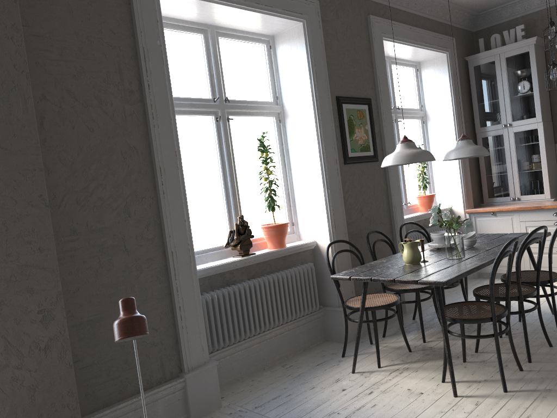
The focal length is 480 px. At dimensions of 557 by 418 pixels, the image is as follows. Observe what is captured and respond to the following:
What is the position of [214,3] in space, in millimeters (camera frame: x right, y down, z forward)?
(-604, -1464, 3435)

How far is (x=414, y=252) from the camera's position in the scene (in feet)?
11.4

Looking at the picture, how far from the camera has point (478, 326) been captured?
3.58 metres

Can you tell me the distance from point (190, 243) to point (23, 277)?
1.05 meters

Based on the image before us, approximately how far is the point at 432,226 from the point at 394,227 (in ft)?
3.85

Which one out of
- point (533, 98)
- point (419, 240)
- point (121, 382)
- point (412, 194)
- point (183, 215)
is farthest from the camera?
point (412, 194)

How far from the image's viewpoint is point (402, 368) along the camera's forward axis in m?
3.47

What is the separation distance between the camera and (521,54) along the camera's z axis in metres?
5.67

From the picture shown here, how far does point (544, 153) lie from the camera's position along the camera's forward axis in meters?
5.61

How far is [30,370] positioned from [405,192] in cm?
436

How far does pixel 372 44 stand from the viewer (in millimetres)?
4732

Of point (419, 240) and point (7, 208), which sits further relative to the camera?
point (419, 240)

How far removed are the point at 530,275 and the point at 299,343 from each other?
1.99m

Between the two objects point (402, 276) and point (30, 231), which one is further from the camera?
point (402, 276)

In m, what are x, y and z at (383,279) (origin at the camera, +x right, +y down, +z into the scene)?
(0.55, 0.46, 3.16)

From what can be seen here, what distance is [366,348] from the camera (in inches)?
157

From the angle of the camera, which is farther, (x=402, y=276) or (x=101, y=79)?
(x=402, y=276)

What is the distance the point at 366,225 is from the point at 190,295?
1993mm

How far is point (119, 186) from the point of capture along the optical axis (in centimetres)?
287

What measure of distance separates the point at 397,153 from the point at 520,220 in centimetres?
289

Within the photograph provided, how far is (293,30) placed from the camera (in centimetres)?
415

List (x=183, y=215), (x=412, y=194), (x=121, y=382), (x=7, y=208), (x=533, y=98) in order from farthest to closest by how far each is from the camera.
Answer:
1. (x=412, y=194)
2. (x=533, y=98)
3. (x=183, y=215)
4. (x=121, y=382)
5. (x=7, y=208)

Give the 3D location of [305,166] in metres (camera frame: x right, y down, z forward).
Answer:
(0.06, -0.37, 4.25)
